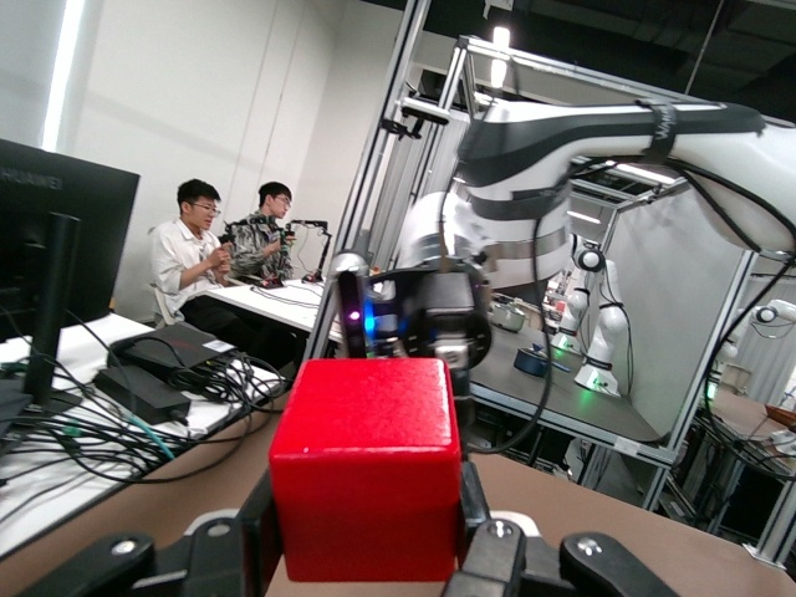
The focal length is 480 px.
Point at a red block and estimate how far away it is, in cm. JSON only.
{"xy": [366, 459], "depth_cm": 11.8}
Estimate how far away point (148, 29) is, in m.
2.555
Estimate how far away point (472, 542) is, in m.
0.110
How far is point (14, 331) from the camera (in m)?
0.791
